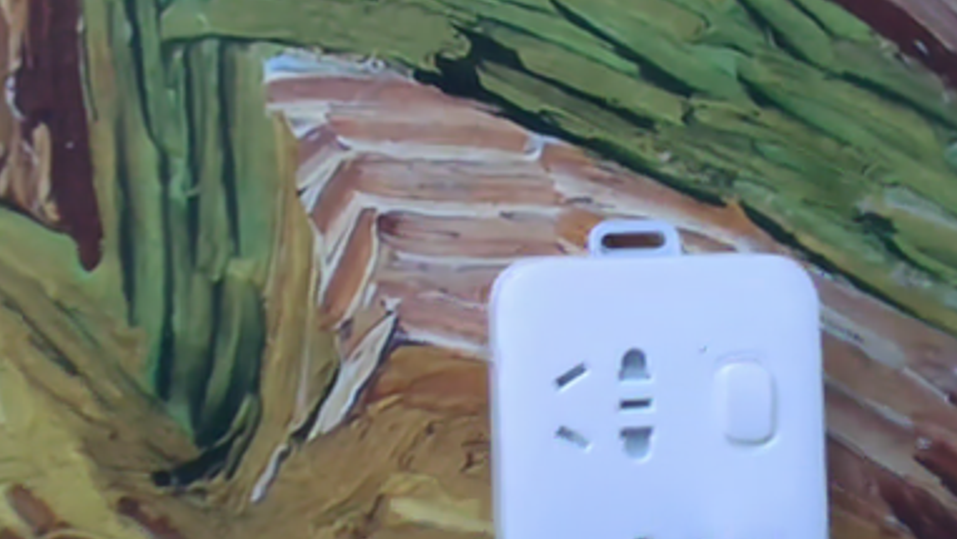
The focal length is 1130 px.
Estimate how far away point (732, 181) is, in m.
0.27
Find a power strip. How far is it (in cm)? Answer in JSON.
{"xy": [657, 342], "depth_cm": 24.4}
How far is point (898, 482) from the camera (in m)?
0.28
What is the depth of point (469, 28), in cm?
26.5
